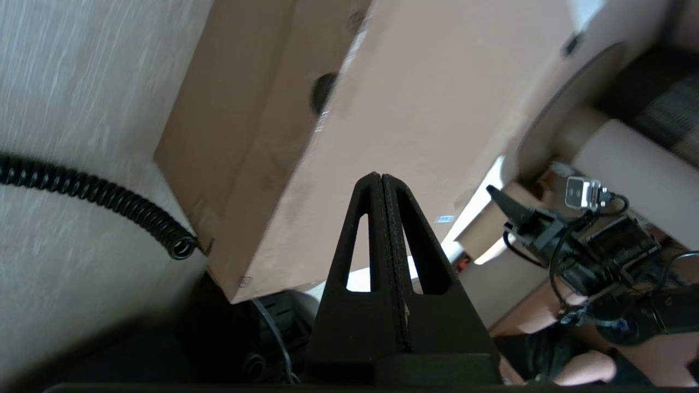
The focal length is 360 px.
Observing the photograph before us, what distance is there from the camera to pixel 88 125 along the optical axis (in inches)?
10.57

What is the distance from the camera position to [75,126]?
0.262 m

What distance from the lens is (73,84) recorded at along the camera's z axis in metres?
0.246

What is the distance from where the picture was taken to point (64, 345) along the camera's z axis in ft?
1.310

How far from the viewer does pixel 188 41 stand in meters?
0.276

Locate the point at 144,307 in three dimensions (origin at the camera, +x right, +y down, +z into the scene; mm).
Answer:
(-262, 135, 448)

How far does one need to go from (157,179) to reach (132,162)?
0.029 meters

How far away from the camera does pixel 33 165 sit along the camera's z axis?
0.256m

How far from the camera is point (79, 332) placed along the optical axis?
0.404m

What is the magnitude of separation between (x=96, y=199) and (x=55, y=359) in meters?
0.254

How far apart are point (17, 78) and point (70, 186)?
0.081 meters

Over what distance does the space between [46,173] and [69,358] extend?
0.279 m

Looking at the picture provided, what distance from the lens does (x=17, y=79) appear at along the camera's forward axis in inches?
8.88

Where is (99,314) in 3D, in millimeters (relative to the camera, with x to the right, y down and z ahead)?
(-291, 131, 408)

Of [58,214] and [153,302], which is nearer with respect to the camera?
[58,214]

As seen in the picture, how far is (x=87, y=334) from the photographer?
413mm

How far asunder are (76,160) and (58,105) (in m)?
0.048

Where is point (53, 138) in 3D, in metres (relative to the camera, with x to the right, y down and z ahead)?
(-0.218, -0.046, 0.258)

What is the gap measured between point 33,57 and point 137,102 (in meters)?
0.067

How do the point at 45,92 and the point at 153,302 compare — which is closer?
the point at 45,92
